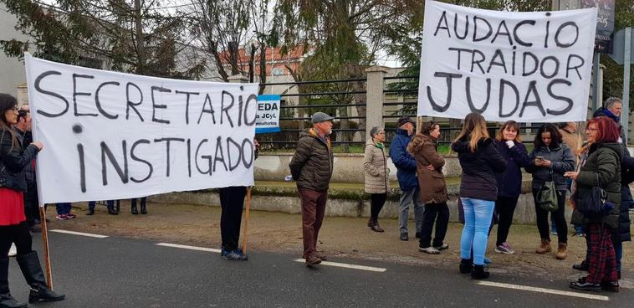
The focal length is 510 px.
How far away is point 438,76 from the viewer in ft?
19.6

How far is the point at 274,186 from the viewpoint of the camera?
9.91m

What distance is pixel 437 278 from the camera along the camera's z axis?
522cm

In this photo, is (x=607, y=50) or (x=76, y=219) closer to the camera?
(x=607, y=50)

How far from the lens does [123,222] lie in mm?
8688

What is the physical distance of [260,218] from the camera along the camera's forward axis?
9.04 metres

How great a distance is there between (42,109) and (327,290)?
9.69ft

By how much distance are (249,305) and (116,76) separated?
2.48m

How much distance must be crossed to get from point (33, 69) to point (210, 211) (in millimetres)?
5968

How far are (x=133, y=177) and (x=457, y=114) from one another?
3616mm

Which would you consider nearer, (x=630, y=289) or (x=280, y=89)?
(x=630, y=289)

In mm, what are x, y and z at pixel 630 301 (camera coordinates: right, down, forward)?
(2770, 1306, 4488)

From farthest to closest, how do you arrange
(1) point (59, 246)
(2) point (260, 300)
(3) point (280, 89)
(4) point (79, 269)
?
(3) point (280, 89) > (1) point (59, 246) > (4) point (79, 269) > (2) point (260, 300)

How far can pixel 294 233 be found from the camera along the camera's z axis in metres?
7.64

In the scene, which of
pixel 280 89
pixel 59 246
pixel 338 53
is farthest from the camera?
pixel 280 89

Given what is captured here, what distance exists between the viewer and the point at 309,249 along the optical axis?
5703 millimetres

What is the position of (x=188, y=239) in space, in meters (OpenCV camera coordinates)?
(-1.84, 1.23, 7.27)

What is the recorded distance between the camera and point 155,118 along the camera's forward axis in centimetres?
518

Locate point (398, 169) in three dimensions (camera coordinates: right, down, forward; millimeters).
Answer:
(1167, 221, 7262)

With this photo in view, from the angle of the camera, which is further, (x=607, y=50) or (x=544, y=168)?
(x=607, y=50)

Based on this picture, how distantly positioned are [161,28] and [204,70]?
7.93 ft

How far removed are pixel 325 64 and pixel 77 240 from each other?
10.9 m

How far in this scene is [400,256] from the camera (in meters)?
6.25
